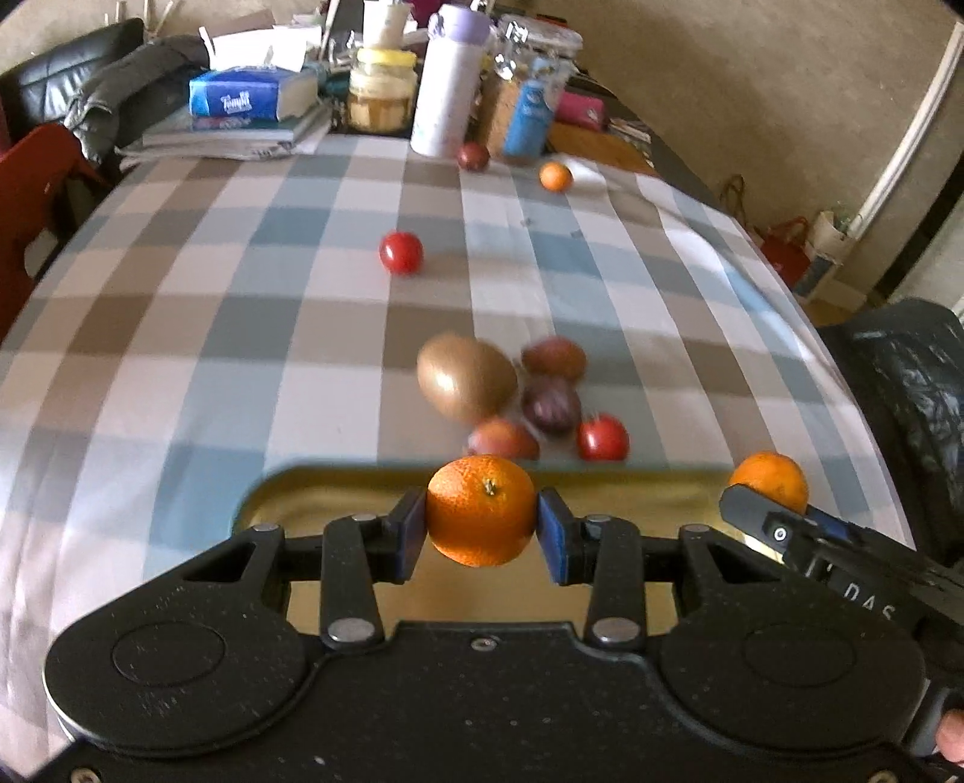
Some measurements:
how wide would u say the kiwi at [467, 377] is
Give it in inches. 2.4 in
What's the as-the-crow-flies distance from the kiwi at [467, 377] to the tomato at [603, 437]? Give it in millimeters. 87 mm
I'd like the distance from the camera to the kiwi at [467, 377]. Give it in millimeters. 246 mm
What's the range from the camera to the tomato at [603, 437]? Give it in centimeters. 25.8 cm
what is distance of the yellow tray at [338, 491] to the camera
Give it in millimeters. 223 mm
